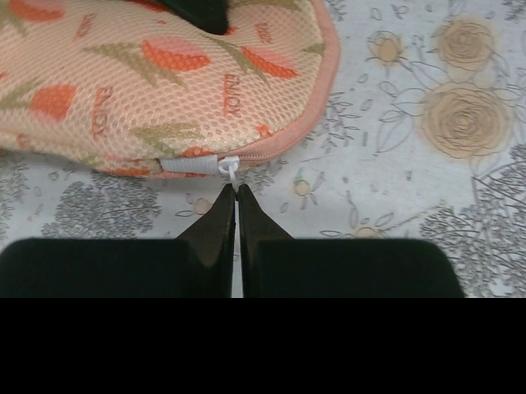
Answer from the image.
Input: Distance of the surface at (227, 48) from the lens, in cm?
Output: From where the picture was taken, the surface at (227, 48) is about 15.3 cm away.
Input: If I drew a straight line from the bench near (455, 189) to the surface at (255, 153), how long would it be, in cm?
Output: The straight-line distance between the bench near (455, 189) and the surface at (255, 153) is 10.3 cm.
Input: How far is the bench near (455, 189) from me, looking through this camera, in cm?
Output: The z-distance from the camera to the bench near (455, 189) is 16.8 cm.
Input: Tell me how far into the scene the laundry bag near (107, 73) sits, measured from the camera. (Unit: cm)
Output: Looking through the camera, the laundry bag near (107, 73) is about 13.8 cm away.
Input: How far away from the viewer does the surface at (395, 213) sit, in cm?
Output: Measured from the camera, the surface at (395, 213) is 17.1 cm away.
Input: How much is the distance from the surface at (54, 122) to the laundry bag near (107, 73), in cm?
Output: The actual distance between the surface at (54, 122) and the laundry bag near (107, 73) is close to 3.0 cm.
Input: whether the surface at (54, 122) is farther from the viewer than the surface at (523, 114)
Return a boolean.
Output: false
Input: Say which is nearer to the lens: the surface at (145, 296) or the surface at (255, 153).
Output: Of the surface at (145, 296) and the surface at (255, 153), the shallower in depth is the surface at (145, 296).
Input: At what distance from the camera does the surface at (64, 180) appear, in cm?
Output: In this image, the depth of the surface at (64, 180) is roughly 21.3 cm.
